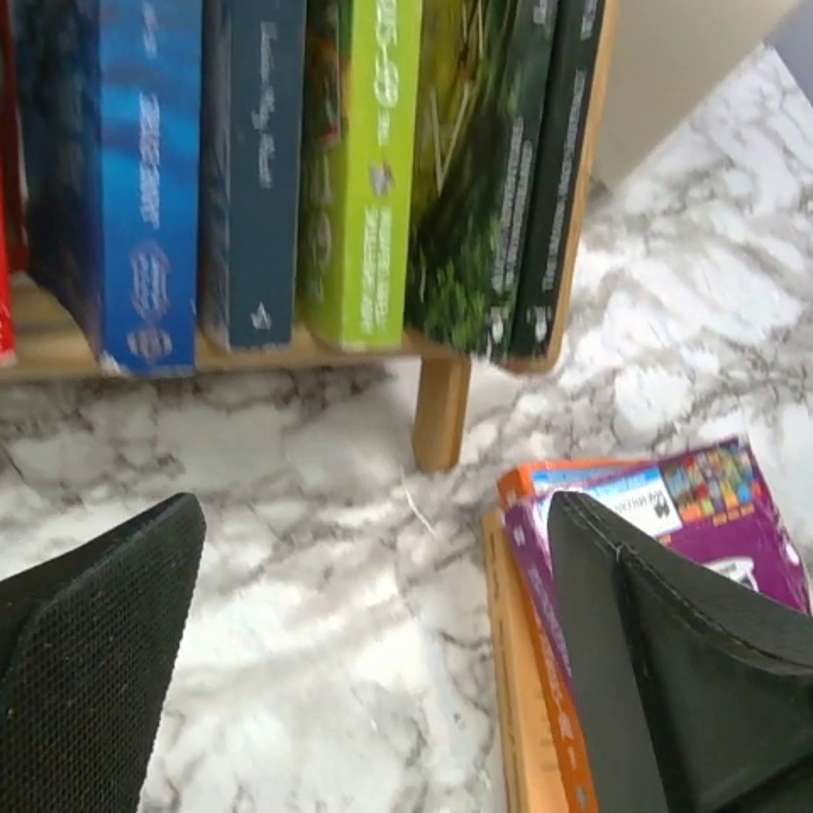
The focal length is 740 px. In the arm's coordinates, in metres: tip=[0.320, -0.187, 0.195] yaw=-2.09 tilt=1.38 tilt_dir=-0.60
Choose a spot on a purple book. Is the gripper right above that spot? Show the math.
Purple book: at (695, 498)
Going straight down, the gripper lands at: (214, 654)
Error right in the image ≈ 0.197 m
Error up in the image ≈ 0.070 m
Image right, in the arm's axes = (cos(yaw), sin(yaw)) = (cos(-2.09), sin(-2.09)) = (-0.496, -0.868)
Image up, in the arm's axes = (-sin(yaw), cos(yaw)) = (0.868, -0.496)
Move = error right × image right + error up × image up = 0.197 × (-0.496, -0.868) + 0.070 × (0.868, -0.496) = (-0.037, -0.206) m
Target = tip + move = (0.320, -0.187) + (-0.037, -0.206) = (0.283, -0.393) m
Distance to move = √((-0.037)² + (-0.206)²) = 0.209 m
Lined up (within 0.02 m)? 0.209 ≥ 0.02, so no
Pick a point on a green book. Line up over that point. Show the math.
Green book: at (359, 58)
Going straight down, the gripper lands at: (214, 654)
Error right in the image ≈ -0.007 m, after correcting for the viewing angle (in raw pixels, the point is right of the landing spot)
Error up in the image ≈ 0.139 m
Image right, in the arm's axes = (cos(yaw), sin(yaw)) = (cos(-2.09), sin(-2.09)) = (-0.496, -0.868)
Image up, in the arm's axes = (-sin(yaw), cos(yaw)) = (0.868, -0.496)
Move = error right × image right + error up × image up = -0.007 × (-0.496, -0.868) + 0.139 × (0.868, -0.496) = (0.124, -0.063) m
Target = tip + move = (0.320, -0.187) + (0.124, -0.063) = (0.444, -0.250) m
Distance to move = √(0.124² + (-0.063)²) = 0.139 m
Lined up to begin with (within 0.02 m)? 0.139 ≥ 0.02, so no
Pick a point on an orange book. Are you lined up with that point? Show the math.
Orange book: at (544, 769)
Going straight down, the gripper lands at: (214, 654)
Error right in the image ≈ 0.140 m
Error up in the image ≈ -0.042 m
Image right, in the arm's axes = (cos(yaw), sin(yaw)) = (cos(-2.09), sin(-2.09)) = (-0.496, -0.868)
Image up, in the arm's axes = (-sin(yaw), cos(yaw)) = (0.868, -0.496)
Move = error right × image right + error up × image up = 0.140 × (-0.496, -0.868) + (-0.042) × (0.868, -0.496) = (-0.106, -0.101) m
Target = tip + move = (0.320, -0.187) + (-0.106, -0.101) = (0.214, -0.288) m
Distance to move = √((-0.106)² + (-0.101)²) = 0.146 m
Lined up (within 0.02 m)? 0.146 ≥ 0.02, so no
